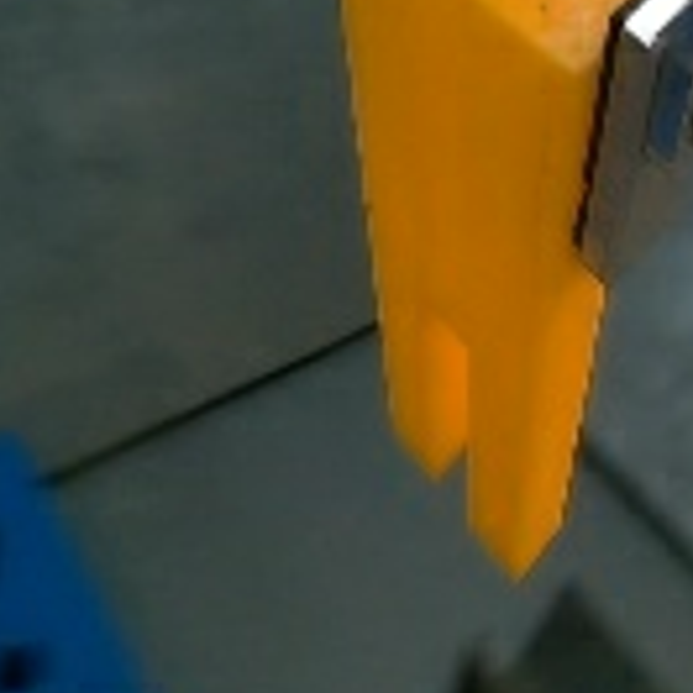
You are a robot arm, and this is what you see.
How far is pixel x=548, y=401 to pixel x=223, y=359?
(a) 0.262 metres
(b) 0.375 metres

b

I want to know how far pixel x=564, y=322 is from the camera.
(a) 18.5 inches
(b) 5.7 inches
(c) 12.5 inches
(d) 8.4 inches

b

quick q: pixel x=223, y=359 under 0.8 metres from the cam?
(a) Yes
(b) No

a

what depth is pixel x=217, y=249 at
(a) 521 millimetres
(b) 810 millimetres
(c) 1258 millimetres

a

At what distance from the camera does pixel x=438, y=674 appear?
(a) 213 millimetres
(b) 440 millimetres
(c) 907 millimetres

b

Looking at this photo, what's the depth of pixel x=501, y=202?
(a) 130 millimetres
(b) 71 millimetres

a

